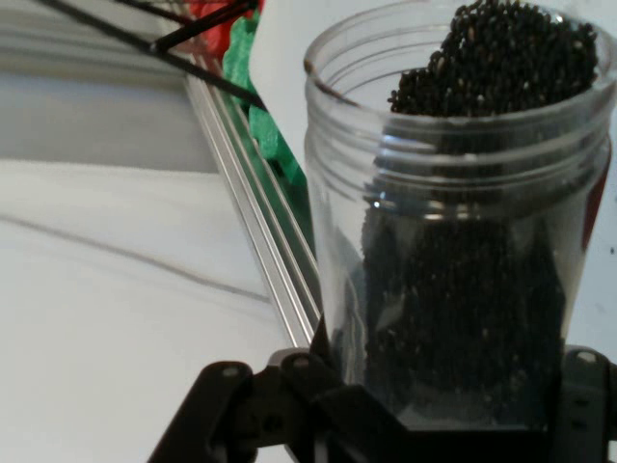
1. What depth does the camera see the surface at (106, 25) at (cm)?
72.3 cm.
2. distance camera the surface at (108, 231)
Report lengths in cm.
76.0 cm.
3. camera to the surface at (273, 272) distance pls
Report lengths in cm.
75.0 cm.
